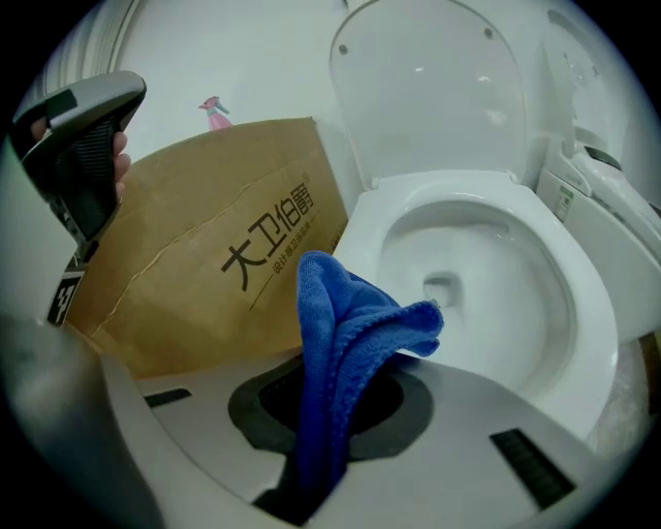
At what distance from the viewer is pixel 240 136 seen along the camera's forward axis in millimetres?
234

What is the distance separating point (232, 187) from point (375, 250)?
0.279 m

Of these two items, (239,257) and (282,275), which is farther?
(282,275)

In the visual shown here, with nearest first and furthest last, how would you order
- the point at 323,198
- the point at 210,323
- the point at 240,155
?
the point at 210,323 → the point at 240,155 → the point at 323,198

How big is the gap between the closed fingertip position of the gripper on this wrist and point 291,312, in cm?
28.3

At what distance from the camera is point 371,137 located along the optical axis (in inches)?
9.88

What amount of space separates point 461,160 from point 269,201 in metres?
0.413

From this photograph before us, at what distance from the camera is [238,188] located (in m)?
0.252

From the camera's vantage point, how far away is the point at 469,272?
0.286 meters

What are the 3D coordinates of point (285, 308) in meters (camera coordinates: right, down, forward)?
(-0.117, 0.098, 0.350)

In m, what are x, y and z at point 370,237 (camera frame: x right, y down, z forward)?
(0.051, -0.044, 0.223)

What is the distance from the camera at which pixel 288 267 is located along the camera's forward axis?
1.217 feet

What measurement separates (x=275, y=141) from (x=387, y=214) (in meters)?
0.346

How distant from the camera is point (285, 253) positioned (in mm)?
364

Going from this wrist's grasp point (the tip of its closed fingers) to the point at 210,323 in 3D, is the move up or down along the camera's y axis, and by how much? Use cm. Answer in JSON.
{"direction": "down", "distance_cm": 3.9}

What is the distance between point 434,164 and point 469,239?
0.176 meters

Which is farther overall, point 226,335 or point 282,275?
point 282,275

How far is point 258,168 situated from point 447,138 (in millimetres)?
389

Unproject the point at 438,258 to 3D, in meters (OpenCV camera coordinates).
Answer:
(0.245, -0.019, 0.331)

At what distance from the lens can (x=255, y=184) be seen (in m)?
0.287

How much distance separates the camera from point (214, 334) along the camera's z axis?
20.7cm

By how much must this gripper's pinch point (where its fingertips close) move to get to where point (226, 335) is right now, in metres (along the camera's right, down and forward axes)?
(-0.181, 0.066, 0.118)

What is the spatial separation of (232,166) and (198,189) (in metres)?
0.086

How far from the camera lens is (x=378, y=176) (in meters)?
0.302

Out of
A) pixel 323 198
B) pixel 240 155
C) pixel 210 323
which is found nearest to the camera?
pixel 210 323

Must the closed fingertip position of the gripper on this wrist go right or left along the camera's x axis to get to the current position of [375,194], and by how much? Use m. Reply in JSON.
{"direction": "right", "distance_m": 0.087}

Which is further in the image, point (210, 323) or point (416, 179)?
point (416, 179)
